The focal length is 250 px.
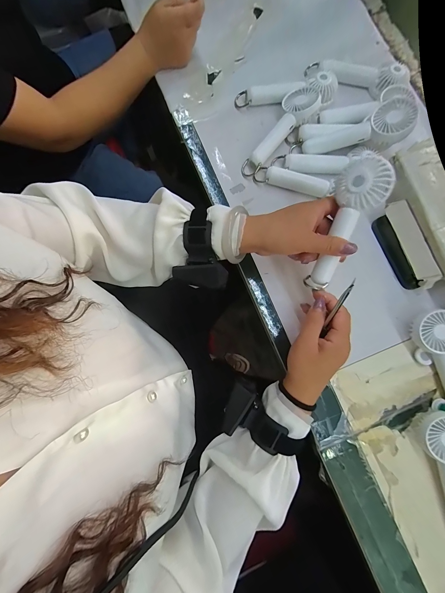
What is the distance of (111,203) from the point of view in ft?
1.03

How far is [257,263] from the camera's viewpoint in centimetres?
35.9

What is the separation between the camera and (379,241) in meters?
0.38

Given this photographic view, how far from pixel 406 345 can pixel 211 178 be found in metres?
0.38

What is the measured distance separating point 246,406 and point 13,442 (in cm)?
22.8

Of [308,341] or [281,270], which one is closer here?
[308,341]

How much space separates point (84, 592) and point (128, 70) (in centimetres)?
60.3

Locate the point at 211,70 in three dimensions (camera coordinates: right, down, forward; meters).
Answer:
(-0.019, -0.398, 0.431)

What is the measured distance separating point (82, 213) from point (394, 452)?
48.6 cm

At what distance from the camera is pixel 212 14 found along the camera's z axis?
441 millimetres

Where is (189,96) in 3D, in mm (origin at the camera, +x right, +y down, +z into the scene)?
(-56, -340, 416)

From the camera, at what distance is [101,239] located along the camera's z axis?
0.951 feet

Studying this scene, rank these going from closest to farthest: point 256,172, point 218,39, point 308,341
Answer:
1. point 308,341
2. point 256,172
3. point 218,39

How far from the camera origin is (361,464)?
318 millimetres

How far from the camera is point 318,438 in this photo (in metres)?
0.33

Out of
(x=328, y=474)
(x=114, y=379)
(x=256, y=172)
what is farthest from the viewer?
(x=256, y=172)

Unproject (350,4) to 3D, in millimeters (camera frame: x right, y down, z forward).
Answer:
(223, -511, 429)

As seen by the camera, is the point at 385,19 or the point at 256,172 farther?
the point at 385,19

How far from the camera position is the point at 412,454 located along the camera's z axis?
0.32 meters

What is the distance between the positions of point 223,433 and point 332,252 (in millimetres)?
271

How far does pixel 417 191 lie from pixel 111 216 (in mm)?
408

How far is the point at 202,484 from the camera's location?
11.76 inches

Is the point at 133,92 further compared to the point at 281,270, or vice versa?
the point at 133,92
